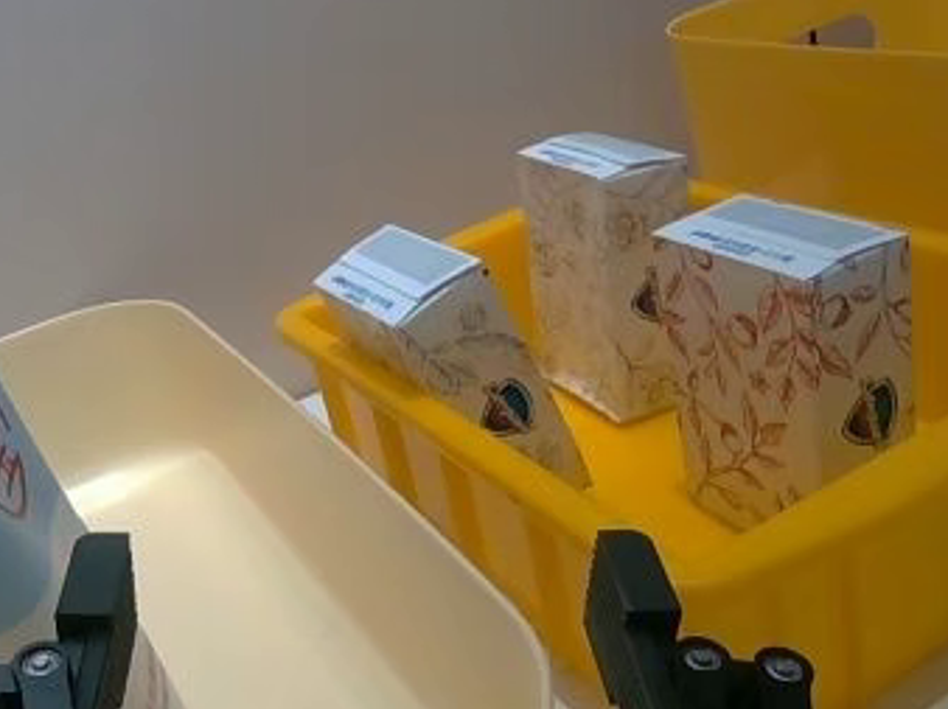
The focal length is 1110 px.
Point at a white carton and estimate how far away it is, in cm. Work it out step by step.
Pixel: (786, 306)
Opposite edges: (679, 366), (911, 347)
Size in the image = √((911 - 679)² + (366 - 347)²) = 233 px
Real size ≈ 6.5 cm
Depth = focal length · real size / size in the image = 1110 · 6.5 / 233 = 31.0 cm
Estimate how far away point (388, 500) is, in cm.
28.3
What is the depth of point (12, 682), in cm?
15.6
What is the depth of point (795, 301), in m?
0.284
